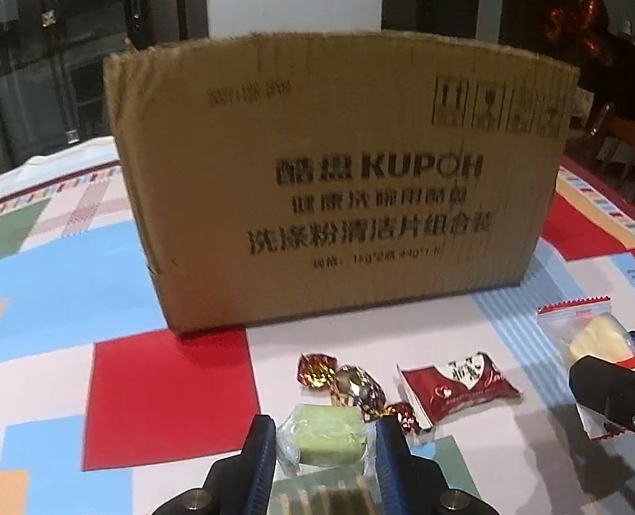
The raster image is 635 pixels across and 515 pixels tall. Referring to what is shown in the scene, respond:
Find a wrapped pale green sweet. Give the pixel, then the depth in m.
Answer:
[326, 435], 0.103 m

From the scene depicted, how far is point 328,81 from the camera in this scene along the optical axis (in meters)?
0.146

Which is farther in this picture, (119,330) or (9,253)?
(9,253)

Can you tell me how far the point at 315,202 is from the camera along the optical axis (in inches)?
6.96

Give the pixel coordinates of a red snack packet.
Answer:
(458, 394)

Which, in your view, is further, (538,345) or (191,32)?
(191,32)

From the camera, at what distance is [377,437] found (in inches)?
4.06

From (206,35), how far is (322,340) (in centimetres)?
126.4

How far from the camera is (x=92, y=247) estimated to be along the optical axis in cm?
29.4

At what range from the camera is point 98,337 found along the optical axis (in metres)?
0.212

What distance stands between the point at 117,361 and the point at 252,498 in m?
0.162

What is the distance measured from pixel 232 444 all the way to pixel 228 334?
0.068m

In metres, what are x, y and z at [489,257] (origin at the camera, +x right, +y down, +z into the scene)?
(0.102, -0.003, 0.219)

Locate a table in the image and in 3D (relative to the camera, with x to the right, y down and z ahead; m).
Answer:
[9, 341], at (-0.218, 0.047, 0.210)

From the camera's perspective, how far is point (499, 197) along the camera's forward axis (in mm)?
195

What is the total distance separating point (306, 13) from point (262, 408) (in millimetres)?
1321

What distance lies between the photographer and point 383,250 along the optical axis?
0.200 m

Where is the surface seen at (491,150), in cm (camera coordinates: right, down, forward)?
(8.5, -5.6, 17.7)

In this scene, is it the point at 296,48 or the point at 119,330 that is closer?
the point at 296,48

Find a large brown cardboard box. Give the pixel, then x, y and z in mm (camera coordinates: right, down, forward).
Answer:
(341, 173), at (10, -37, 171)

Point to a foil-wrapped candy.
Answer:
[351,389]

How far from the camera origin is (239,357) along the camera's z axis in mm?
201
